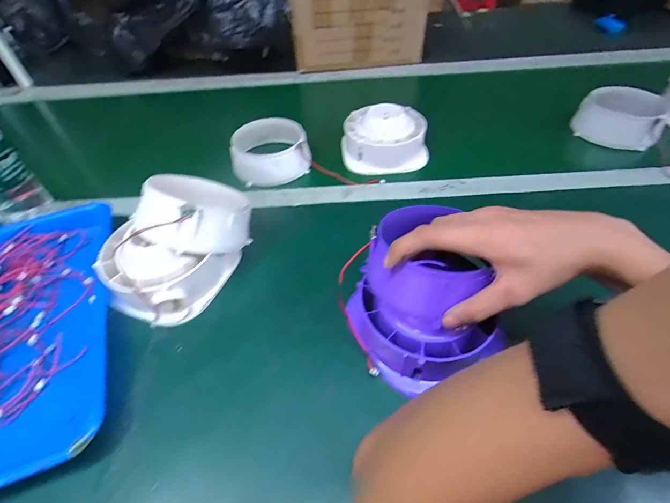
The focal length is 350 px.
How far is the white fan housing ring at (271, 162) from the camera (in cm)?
56.8
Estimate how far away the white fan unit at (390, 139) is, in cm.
57.7
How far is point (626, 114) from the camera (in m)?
0.564
